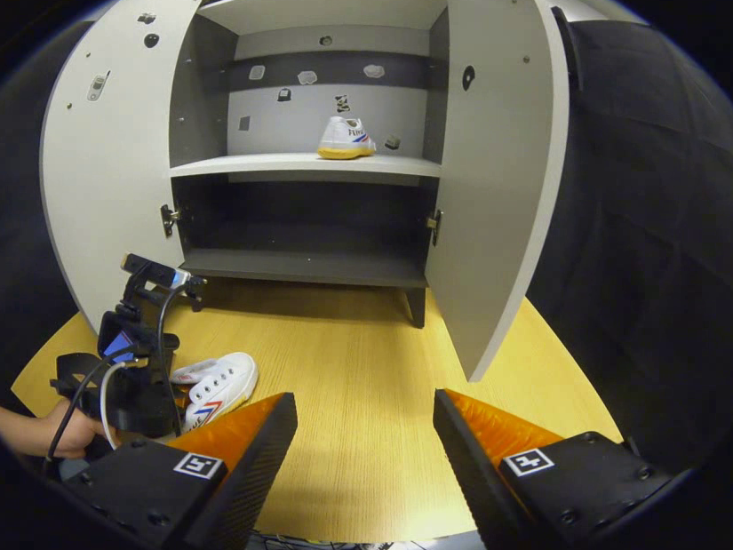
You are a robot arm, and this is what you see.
distance from camera to point <426, 64>? Round it. Reply in plain English. Answer: Somewhere near 0.48 meters.
distance from camera to point <371, 246>? Round it. Reply in plain English. Answer: Somewhere near 0.58 meters.
distance from camera to point <238, 131>? Round it. Reply in plain English. Answer: Somewhere near 0.57 meters.
